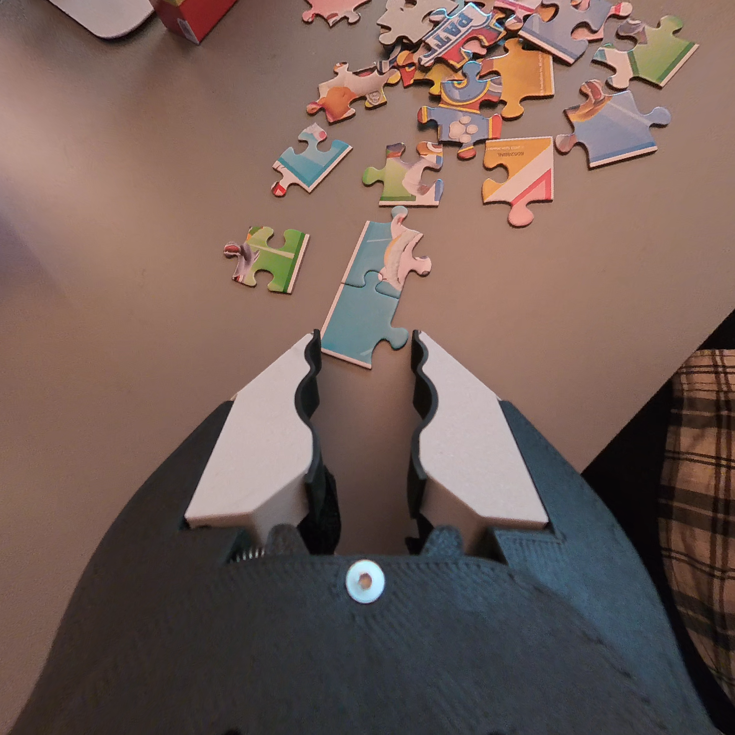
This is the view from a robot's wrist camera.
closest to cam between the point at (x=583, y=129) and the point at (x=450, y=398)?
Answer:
point at (x=450, y=398)
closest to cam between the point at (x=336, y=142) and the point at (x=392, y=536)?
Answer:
point at (x=392, y=536)
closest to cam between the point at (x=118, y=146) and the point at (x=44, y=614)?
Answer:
point at (x=44, y=614)
